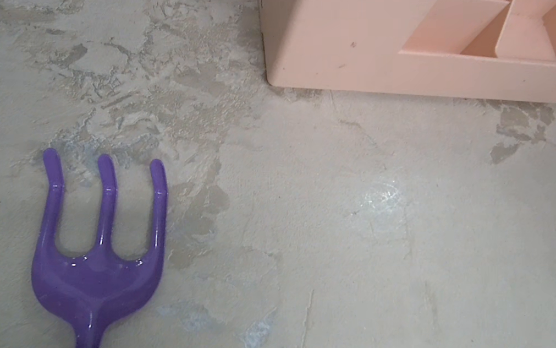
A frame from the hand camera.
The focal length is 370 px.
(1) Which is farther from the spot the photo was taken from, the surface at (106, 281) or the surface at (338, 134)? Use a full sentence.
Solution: Comparing the surface at (338, 134) and the surface at (106, 281), the more distant object is the surface at (338, 134).
